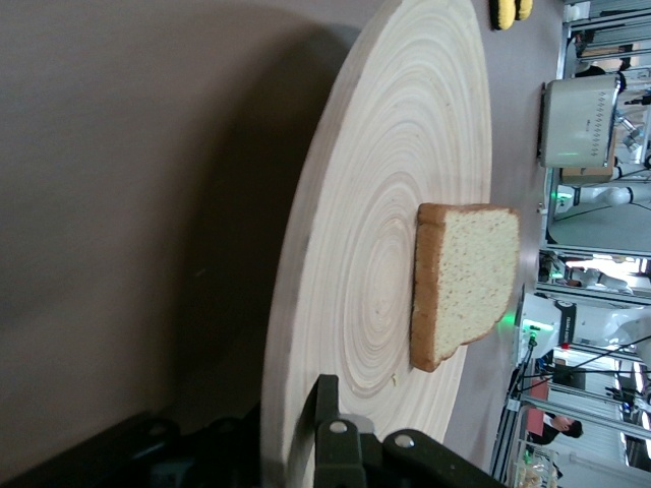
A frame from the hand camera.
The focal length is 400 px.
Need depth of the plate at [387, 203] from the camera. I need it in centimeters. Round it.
20 cm
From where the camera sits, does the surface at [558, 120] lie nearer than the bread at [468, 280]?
no
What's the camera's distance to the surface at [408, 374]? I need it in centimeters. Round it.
26 cm
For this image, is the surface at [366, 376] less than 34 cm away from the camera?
yes
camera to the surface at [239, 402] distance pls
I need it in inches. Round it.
6 in
